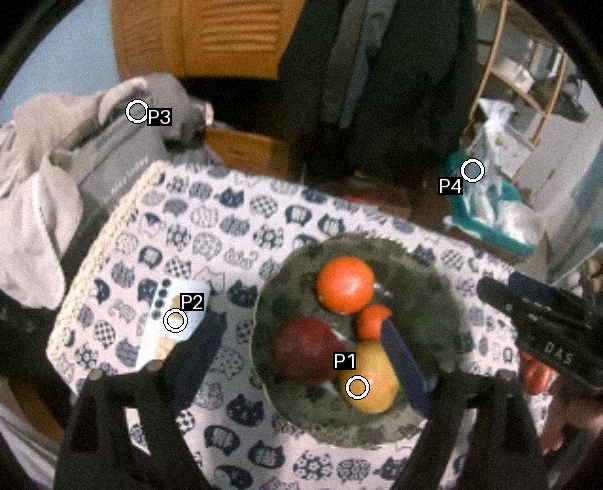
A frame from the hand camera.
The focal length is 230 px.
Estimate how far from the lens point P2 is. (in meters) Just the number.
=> 0.239
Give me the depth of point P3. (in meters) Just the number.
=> 0.262
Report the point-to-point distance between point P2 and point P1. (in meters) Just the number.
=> 0.213
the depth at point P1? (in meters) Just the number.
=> 0.182
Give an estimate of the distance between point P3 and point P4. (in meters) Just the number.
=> 0.735
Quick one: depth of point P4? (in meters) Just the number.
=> 0.440
